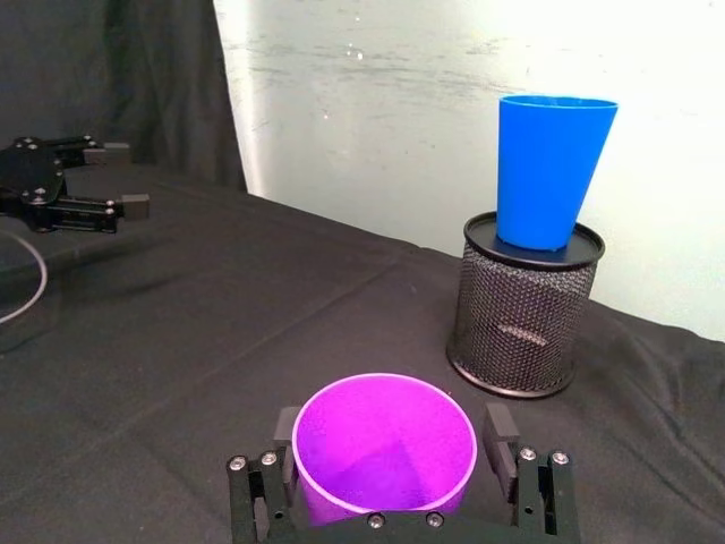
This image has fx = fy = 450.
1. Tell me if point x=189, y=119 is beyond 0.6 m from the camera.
yes
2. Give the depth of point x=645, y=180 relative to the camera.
approx. 0.600 m
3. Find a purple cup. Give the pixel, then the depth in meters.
x=384, y=448, 0.169 m
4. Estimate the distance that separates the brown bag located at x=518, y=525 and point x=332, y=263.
no brown bag in view
